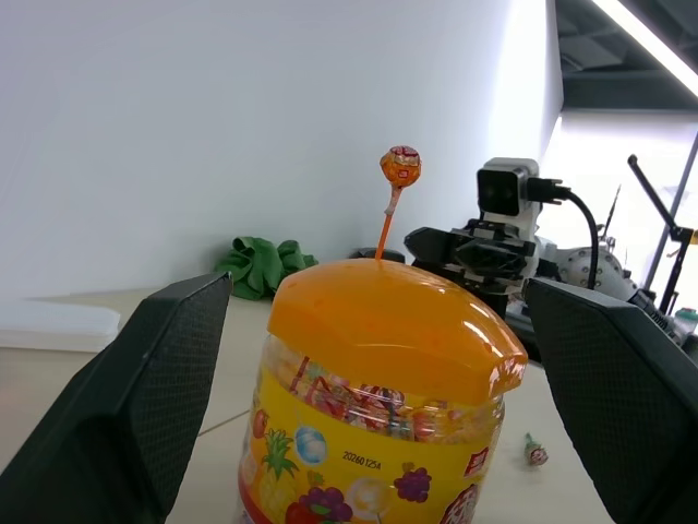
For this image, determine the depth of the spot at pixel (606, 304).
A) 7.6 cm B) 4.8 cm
A
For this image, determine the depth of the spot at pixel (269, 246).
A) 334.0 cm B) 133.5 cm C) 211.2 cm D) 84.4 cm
D
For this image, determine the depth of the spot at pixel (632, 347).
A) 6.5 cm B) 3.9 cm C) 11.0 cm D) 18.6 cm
A
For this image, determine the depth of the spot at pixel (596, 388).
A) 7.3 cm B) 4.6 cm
A
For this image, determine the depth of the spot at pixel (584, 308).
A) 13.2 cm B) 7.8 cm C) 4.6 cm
B
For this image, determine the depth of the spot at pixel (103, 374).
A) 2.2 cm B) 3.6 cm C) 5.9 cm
C
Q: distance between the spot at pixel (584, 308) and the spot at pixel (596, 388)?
1.4 cm.
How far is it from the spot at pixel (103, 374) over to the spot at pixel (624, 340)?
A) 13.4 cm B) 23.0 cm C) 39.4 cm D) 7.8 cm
D
